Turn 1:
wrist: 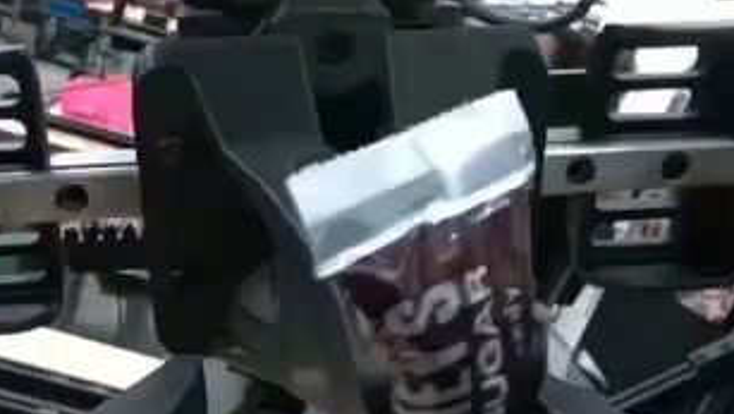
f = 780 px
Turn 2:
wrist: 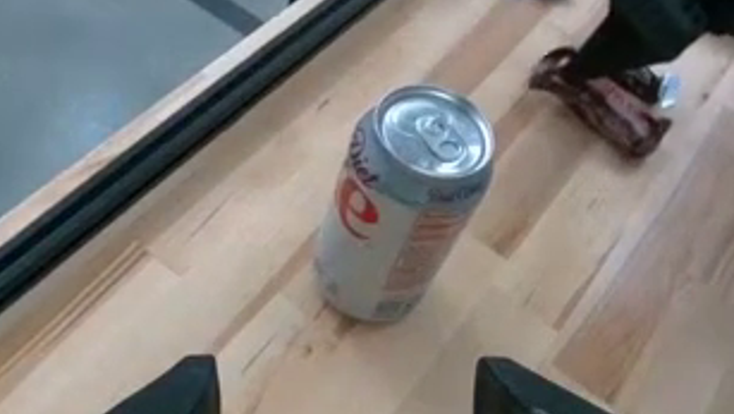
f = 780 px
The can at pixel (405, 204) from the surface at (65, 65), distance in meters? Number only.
1.484

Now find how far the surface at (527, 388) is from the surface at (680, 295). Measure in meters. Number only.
0.431

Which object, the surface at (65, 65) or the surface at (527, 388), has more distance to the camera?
surface at (65, 65)

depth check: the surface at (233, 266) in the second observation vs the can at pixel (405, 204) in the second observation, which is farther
surface at (233, 266) in the second observation

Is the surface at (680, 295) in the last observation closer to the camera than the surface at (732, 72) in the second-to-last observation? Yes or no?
no

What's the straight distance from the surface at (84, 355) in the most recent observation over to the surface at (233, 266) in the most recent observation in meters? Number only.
0.094

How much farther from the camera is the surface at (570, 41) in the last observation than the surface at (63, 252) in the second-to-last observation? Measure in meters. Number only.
0.457

